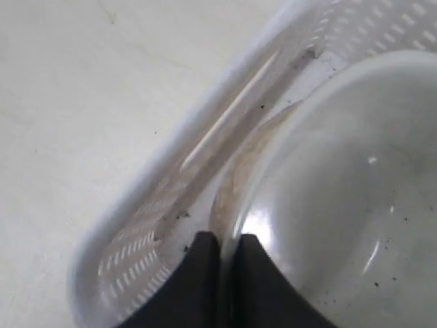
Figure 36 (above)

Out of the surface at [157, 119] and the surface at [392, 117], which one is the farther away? The surface at [157, 119].
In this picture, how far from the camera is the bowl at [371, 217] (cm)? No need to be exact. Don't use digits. Eighteen centimetres.
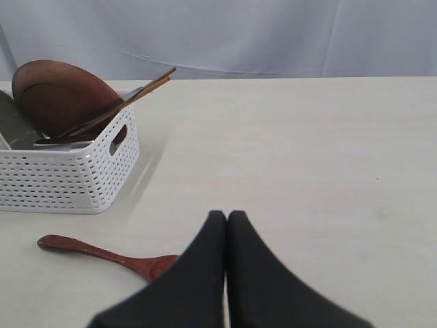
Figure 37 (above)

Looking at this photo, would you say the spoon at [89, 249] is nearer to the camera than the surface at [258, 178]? Yes.
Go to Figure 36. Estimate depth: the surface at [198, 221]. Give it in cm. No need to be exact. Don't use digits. Twenty centimetres.
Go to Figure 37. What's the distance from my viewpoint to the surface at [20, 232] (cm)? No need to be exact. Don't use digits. Thirty-seven centimetres.
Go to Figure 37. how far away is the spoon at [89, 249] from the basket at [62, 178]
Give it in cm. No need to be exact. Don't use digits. Eight centimetres.
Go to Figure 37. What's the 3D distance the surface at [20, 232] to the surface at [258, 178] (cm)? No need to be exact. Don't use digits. Twenty-seven centimetres.
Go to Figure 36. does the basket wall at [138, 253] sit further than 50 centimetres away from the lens No.
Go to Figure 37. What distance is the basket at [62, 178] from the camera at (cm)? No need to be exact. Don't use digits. Thirty-six centimetres.
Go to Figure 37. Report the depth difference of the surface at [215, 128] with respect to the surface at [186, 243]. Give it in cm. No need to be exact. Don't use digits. Eighteen centimetres.
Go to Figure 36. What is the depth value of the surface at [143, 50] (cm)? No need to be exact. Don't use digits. Twenty centimetres.
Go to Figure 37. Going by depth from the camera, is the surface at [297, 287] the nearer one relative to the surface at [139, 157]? Yes.
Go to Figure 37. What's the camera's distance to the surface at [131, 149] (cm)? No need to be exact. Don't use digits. Forty-four centimetres.
